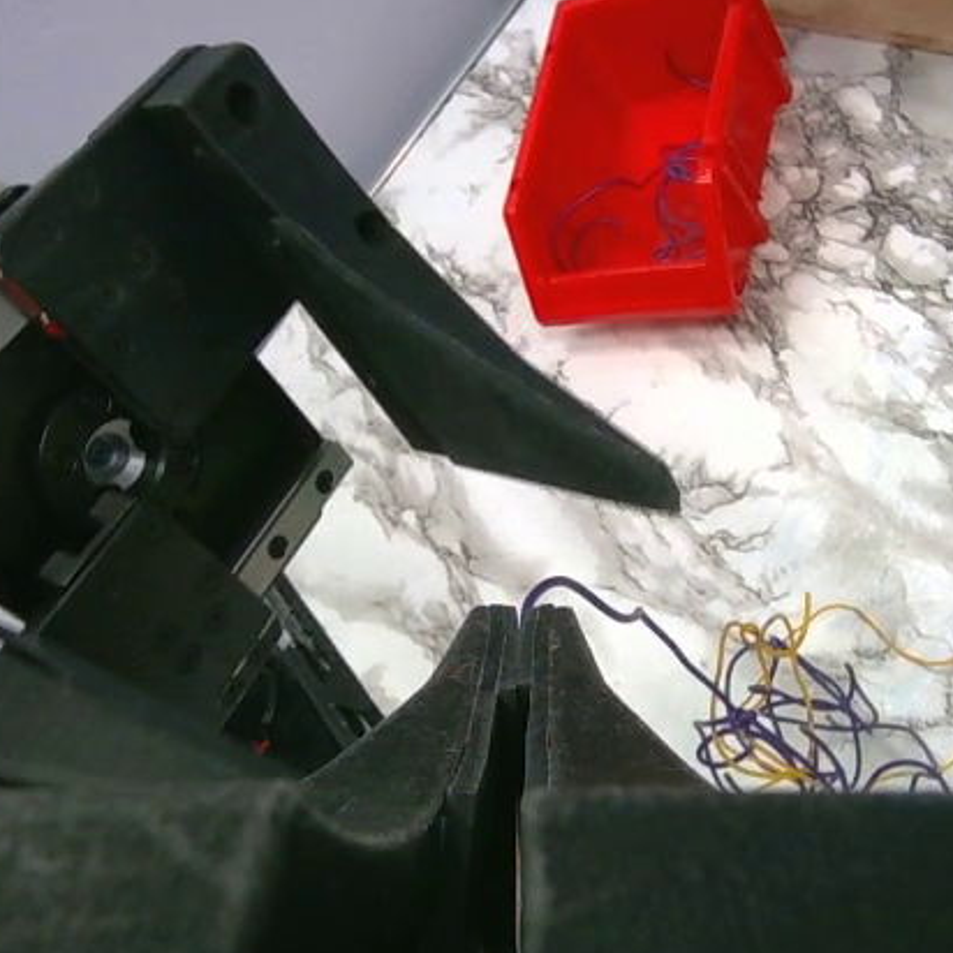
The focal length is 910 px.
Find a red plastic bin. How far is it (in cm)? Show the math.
Pixel: (637, 223)
Edge pixels: (531, 117), (766, 155)
Size in the image = sqrt((766 - 531)**2 + (155 - 117)**2) = 238 px
Actual size ~ 12.9 cm
Distance = focal length * actual size / size in the image = 910 * 12.9 / 238 = 49.3 cm
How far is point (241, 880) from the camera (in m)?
0.032
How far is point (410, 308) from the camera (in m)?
0.179
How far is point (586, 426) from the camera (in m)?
0.182
